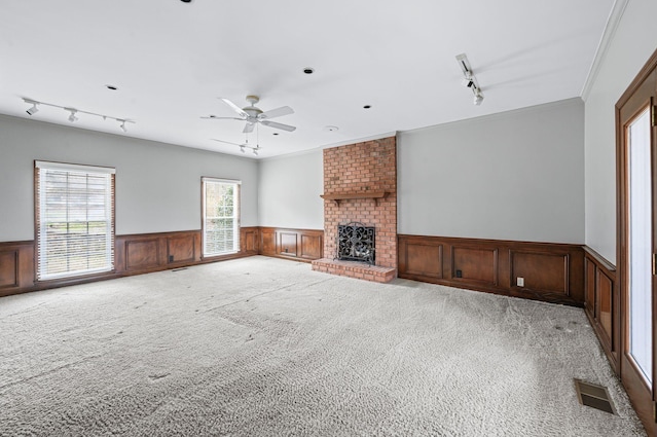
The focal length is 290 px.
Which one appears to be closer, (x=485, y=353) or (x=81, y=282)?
(x=485, y=353)

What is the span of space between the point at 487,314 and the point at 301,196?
473cm

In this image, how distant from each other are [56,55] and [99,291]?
3.55 metres

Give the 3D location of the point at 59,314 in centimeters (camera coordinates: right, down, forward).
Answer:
(-341, 121, 369)

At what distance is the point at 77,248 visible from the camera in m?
5.14

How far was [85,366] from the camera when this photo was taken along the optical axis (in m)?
2.46

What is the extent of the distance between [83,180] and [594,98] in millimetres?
7614

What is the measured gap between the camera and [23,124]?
15.0 ft

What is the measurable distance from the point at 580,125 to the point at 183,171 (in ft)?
23.3

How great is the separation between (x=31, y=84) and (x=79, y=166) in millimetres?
2089

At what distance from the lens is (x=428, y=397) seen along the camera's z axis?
2.03 metres

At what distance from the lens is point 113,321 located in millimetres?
3452

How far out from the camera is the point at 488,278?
452 cm

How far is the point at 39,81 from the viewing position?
326 centimetres

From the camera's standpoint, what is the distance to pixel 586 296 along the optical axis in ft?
11.9

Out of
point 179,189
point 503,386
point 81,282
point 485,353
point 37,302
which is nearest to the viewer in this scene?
point 503,386

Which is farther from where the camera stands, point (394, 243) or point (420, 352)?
point (394, 243)

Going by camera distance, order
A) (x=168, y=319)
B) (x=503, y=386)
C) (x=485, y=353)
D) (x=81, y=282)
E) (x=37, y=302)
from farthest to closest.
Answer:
(x=81, y=282), (x=37, y=302), (x=168, y=319), (x=485, y=353), (x=503, y=386)

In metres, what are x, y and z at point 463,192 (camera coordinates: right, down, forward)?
(2.21, -0.42, 4.75)

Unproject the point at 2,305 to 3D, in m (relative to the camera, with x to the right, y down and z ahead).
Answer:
(-4.48, 1.20, 4.01)

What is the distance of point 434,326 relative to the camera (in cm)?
325

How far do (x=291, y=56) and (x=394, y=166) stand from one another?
10.4 feet

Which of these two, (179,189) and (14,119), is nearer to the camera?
(14,119)
